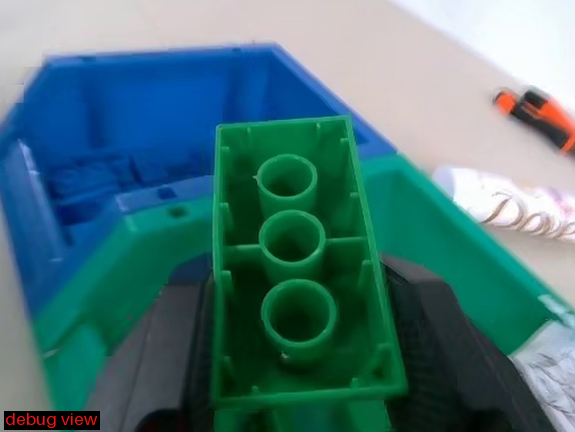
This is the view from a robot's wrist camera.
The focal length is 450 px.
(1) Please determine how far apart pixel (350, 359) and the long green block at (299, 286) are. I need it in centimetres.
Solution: Estimated: 1.6 centimetres.
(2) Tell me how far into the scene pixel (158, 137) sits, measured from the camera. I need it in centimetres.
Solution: It's about 27.8 centimetres away.
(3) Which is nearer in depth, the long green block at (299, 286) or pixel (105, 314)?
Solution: Closer: the long green block at (299, 286)
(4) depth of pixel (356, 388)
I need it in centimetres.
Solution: It's 6.9 centimetres away.
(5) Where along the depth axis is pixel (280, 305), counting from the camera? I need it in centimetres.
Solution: It's about 7.9 centimetres away.
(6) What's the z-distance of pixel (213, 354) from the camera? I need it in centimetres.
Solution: Depth: 6.9 centimetres.
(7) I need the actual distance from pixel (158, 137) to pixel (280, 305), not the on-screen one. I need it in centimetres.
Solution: My estimate is 22.4 centimetres.
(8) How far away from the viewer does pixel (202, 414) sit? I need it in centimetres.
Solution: Roughly 6.2 centimetres.
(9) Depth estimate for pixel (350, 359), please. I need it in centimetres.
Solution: 7.8 centimetres.
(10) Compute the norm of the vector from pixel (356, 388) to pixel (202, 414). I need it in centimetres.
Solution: About 2.4 centimetres, straight-line.
